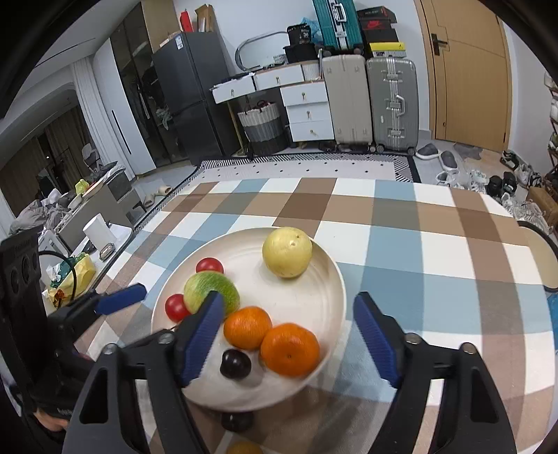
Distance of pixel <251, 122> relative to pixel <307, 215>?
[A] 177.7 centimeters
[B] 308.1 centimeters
[A]

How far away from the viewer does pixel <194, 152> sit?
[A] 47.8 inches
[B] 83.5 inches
[B]

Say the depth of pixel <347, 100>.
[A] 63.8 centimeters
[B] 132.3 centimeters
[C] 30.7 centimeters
[B]

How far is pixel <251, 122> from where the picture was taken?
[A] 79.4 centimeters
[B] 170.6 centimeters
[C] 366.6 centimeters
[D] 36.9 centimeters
[B]

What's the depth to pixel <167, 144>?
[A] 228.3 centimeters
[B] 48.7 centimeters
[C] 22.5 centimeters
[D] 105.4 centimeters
[A]

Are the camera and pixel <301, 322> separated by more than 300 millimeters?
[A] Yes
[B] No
[B]

